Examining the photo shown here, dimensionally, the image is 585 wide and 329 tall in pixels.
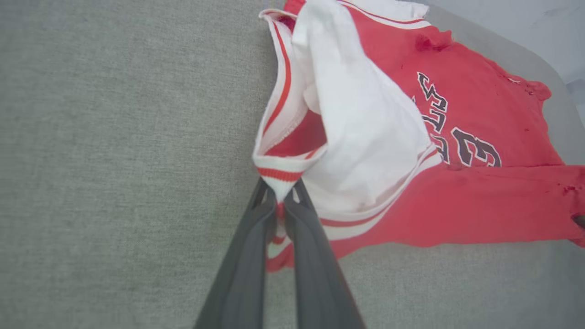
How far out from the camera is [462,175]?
0.220 m

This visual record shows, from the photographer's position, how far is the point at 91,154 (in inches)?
5.49

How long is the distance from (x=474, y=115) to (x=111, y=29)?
376 millimetres

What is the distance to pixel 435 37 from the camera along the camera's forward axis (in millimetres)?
264

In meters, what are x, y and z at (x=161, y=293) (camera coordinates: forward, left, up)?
(0.133, 0.078, -0.084)

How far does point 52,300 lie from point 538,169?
1.570ft

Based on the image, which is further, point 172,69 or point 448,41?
point 448,41

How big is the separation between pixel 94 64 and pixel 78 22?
0.042 metres

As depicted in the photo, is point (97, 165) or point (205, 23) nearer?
point (97, 165)

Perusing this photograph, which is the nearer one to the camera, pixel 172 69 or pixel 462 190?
pixel 172 69

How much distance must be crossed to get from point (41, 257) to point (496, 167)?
1.313 feet

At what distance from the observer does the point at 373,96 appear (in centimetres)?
11.9

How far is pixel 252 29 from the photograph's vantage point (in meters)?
0.207

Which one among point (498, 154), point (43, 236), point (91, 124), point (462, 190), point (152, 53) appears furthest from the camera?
point (498, 154)

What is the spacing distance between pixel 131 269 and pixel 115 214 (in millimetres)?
34

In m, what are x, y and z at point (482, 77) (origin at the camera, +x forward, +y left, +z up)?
(0.297, -0.261, 0.106)

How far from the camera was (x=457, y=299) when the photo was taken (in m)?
0.205

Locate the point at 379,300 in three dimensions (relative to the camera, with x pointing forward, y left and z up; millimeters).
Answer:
(178, -71, -118)

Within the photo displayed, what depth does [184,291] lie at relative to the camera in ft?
0.449

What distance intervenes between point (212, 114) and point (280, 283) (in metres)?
0.132

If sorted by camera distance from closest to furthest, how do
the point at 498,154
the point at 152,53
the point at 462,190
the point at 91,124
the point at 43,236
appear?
the point at 43,236 < the point at 91,124 < the point at 152,53 < the point at 462,190 < the point at 498,154

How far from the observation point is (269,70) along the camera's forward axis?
0.198 m

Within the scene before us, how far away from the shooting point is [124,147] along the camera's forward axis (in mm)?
146
